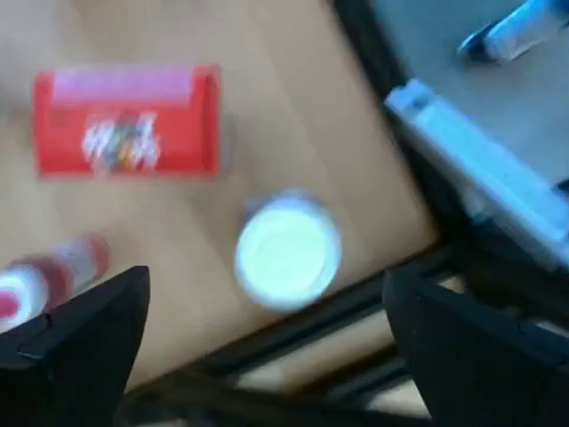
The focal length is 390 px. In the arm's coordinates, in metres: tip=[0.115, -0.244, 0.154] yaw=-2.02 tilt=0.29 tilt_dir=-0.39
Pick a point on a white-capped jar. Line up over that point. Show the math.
White-capped jar: at (287, 250)
Where the gripper would land: (256, 253)
Gap right in the image ~ 0.013 m
Gap up in the image ~ 0.001 m
Image right, in the arm's axes = (cos(yaw), sin(yaw)) = (cos(-2.02), sin(-2.02)) = (-0.434, -0.901)
Image up, in the arm's axes = (-sin(yaw), cos(yaw)) = (0.901, -0.434)
Move = gap right * image right + gap up * image up = 0.013 * (-0.434, -0.901) + 0.001 * (0.901, -0.434) = (-0.005, -0.012) m
Goal = tip + move = (0.115, -0.244) + (-0.005, -0.012) = (0.110, -0.256) m
Length of the move = sqrt((-0.005)**2 + (-0.012)**2) = 0.013 m
Already lined up (within 0.02 m)? 0.013 < 0.02, so yes
